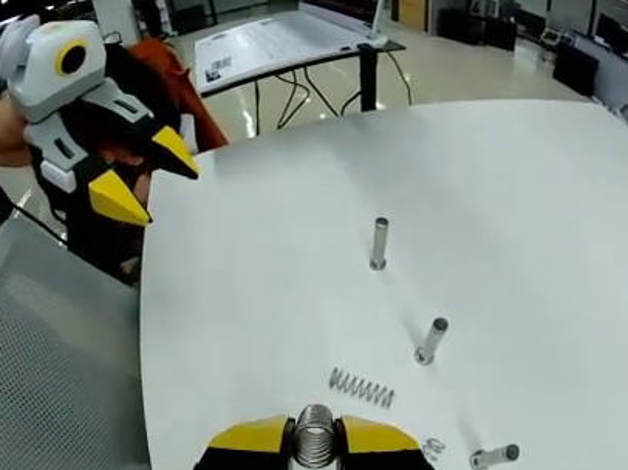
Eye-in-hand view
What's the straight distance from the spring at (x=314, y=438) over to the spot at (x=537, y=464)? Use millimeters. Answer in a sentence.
The distance is about 221mm.
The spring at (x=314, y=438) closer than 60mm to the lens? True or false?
False
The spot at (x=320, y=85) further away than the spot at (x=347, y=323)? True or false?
True
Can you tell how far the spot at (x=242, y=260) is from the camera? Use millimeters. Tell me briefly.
About 337mm from the camera.
